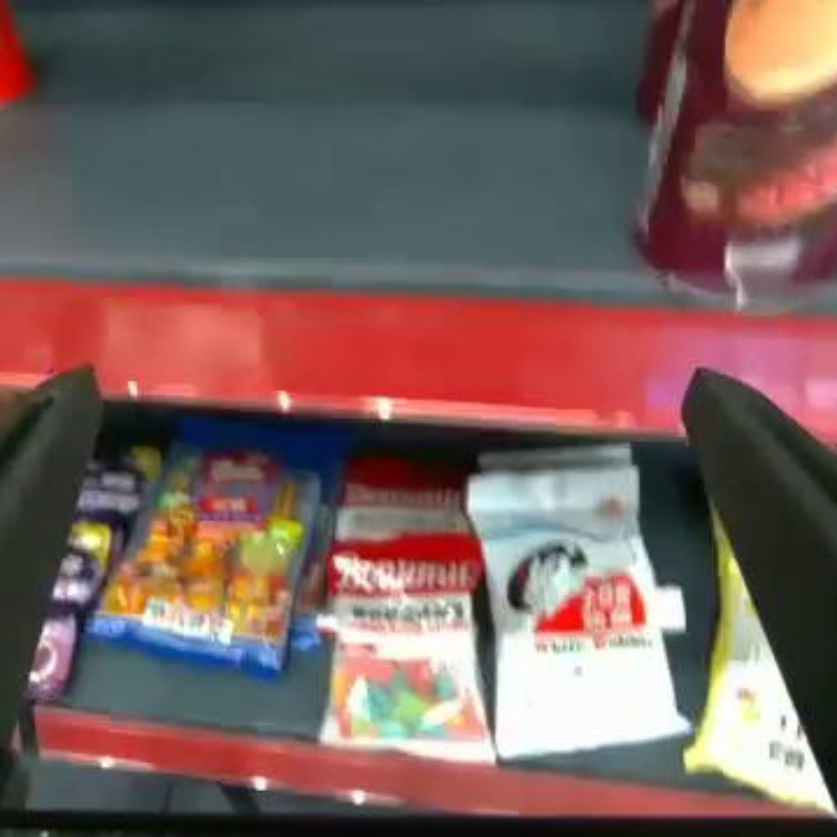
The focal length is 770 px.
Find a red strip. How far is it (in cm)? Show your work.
Pixel: (359, 347)
Edge pixels: (368, 414), (374, 295)
Apparent span = sqrt((374 - 368)^2 + (414 - 295)^2) = 119 px
True span ≈ 4.0 cm
Depth = focal length * true span / apparent span = 770 * 4.0 / 119 = 25.9 cm
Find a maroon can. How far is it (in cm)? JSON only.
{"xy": [775, 140], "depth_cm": 20.4}
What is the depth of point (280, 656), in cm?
58.7
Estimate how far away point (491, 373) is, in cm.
25.6
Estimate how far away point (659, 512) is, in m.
0.681
